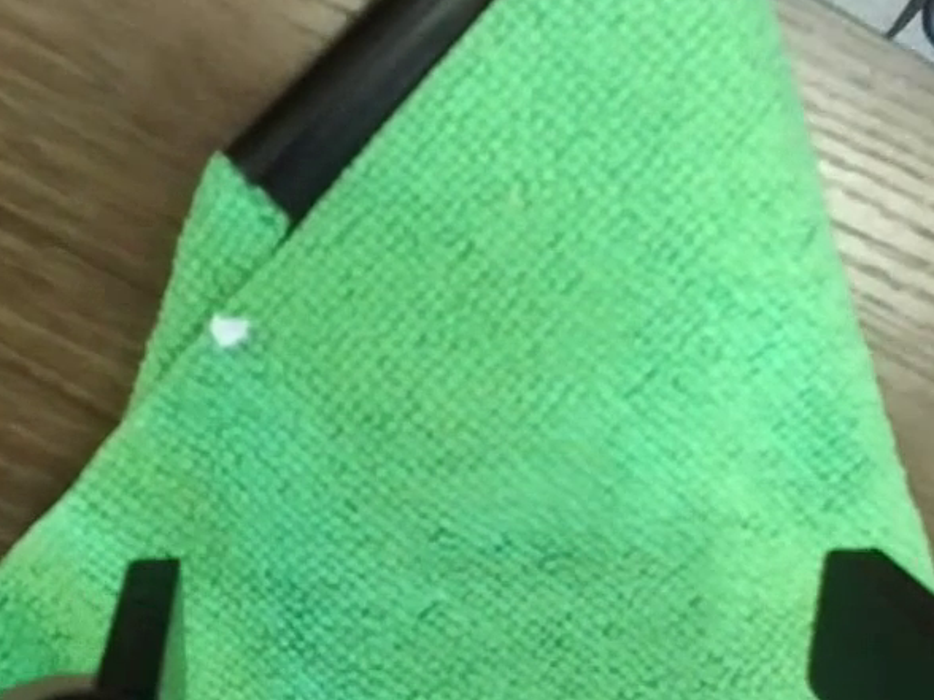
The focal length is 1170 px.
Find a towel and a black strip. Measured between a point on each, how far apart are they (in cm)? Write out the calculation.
Towel: pixel (494, 454), depth ≈ 17.9 cm
Black strip: pixel (312, 132), depth ≈ 16.3 cm
Gap in the image plane ≈ 5.3 cm
Depth gap = 17.9 − 16.3 = 1.6 cm
Straight-line distance = √(gap in the image plane² + depth gap²) = √(5.3² + 1.6²) = 5.5 cm
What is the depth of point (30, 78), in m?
0.164
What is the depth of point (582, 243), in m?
0.171
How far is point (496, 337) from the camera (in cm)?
17.4
